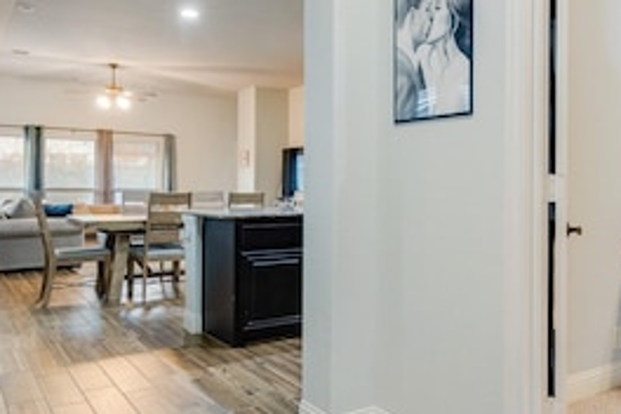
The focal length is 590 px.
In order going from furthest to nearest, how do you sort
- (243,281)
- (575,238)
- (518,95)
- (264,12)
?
(264,12) > (243,281) > (575,238) > (518,95)

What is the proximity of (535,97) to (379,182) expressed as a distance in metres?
0.78

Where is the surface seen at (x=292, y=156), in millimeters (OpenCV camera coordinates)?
(-176, -939, 11108)

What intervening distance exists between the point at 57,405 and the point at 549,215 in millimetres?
2480

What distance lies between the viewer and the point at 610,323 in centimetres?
286

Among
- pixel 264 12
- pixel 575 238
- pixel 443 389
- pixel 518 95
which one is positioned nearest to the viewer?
pixel 518 95

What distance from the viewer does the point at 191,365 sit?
3663 mm

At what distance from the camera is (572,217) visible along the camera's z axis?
8.97ft

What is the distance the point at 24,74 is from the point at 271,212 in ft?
26.3

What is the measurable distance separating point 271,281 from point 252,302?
0.18m

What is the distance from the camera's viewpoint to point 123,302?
19.2 ft

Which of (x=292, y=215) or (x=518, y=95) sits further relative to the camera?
(x=292, y=215)

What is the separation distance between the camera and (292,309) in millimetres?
4198

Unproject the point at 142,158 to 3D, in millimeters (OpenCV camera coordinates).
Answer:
(-2926, -931, 12082)

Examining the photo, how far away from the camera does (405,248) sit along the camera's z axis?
2.21m

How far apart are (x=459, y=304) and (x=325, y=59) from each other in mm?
1088

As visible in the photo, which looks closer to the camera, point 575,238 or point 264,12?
point 575,238

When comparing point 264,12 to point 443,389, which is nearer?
point 443,389

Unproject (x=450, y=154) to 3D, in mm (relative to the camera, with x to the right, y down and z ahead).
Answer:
(495, -184, 1972)

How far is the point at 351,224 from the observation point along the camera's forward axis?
2.34 m

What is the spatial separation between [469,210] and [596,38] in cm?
155

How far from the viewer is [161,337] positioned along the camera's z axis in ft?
14.5

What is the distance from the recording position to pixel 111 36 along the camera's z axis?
7684mm
